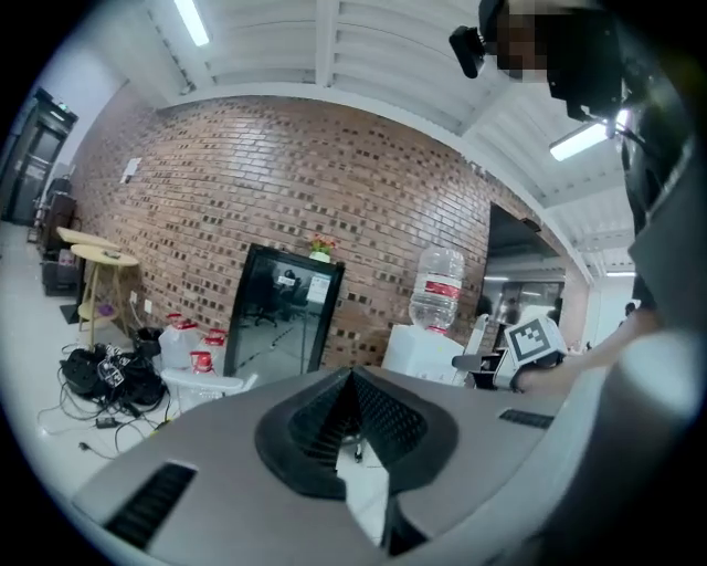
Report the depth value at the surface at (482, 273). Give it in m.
1.293
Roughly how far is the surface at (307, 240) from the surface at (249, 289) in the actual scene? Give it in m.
0.558
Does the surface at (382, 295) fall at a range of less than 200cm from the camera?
Yes.
